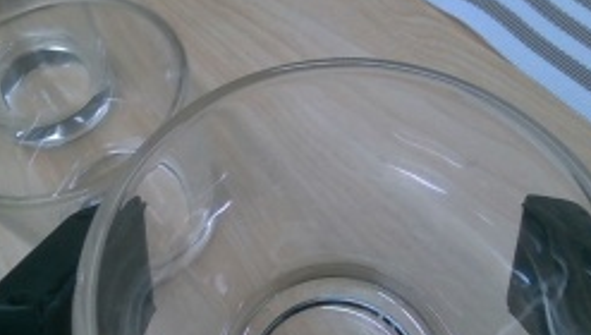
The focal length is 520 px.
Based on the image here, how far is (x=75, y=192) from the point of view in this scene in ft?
0.707

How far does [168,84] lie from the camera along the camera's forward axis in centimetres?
25.0

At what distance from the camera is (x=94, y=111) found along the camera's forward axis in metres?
0.239

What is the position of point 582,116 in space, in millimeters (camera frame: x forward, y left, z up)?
(236, -129, 23)

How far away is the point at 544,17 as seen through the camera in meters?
0.269

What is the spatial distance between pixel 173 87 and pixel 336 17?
0.299 ft

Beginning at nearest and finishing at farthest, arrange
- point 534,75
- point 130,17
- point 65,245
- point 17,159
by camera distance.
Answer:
1. point 65,245
2. point 17,159
3. point 534,75
4. point 130,17

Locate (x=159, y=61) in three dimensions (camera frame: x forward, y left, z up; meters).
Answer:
(0.258, 0.068, 0.052)

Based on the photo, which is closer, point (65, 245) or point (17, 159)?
point (65, 245)

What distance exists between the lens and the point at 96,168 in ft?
0.731

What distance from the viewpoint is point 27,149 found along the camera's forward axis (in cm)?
22.8

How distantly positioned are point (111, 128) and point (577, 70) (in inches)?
8.67

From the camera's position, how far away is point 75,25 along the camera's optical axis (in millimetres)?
239

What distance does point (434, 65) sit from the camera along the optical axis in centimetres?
25.3

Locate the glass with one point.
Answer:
(362, 285)

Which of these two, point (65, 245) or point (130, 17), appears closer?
point (65, 245)

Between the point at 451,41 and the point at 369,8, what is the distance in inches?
1.81

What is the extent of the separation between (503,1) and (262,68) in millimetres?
132
